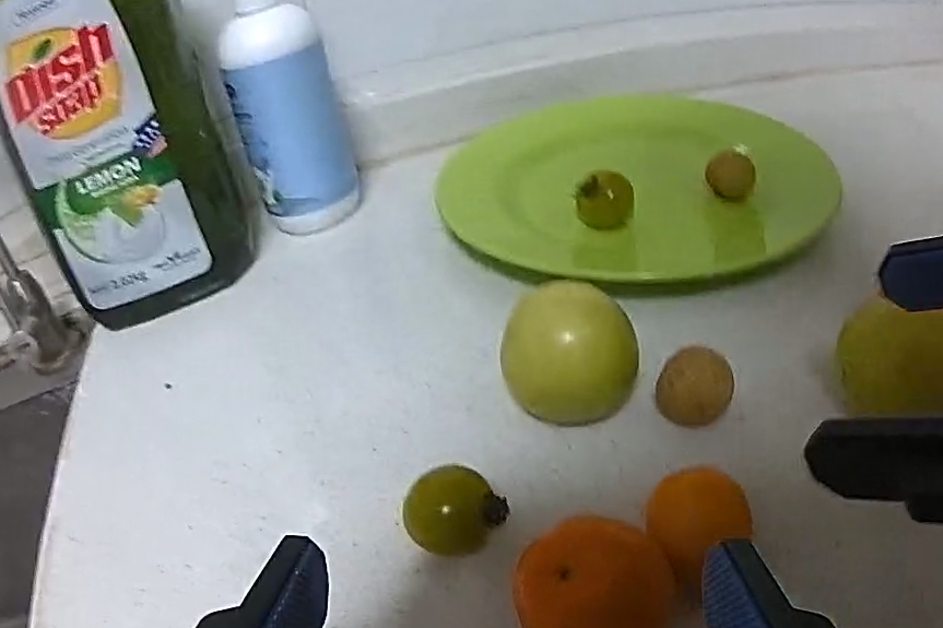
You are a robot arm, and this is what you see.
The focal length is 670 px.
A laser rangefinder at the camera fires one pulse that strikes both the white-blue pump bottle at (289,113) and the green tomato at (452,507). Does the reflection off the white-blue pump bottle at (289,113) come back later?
Yes.
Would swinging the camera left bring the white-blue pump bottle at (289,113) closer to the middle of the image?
Yes.
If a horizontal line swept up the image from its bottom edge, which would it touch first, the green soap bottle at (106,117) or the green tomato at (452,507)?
The green tomato.
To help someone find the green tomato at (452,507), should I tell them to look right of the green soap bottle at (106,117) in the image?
Yes.
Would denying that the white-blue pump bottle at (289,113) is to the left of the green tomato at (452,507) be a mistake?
Yes.
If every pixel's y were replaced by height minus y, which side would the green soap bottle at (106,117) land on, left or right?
Left.
